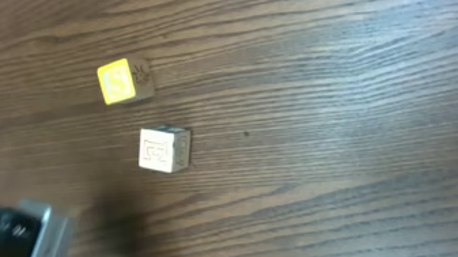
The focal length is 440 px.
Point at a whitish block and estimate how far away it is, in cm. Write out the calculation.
Location: (163, 147)
Edges: (139, 146), (189, 151)
Size in pixels = √((189 − 139)² + (151 − 146)²) = 50 px
Actual size ≈ 3.9 cm
Depth = focal length × actual size / size in pixels = 440 × 3.9 / 50 = 34.3 cm
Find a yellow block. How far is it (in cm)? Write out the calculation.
Location: (117, 79)
Edges: (100, 85), (152, 75)
Size in pixels = √((152 − 100)² + (85 − 75)²) = 53 px
Actual size ≈ 4.2 cm
Depth = focal length × actual size / size in pixels = 440 × 4.2 / 53 = 34.9 cm
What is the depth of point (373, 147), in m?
0.304
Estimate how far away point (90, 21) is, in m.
0.380
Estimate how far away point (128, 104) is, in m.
0.377
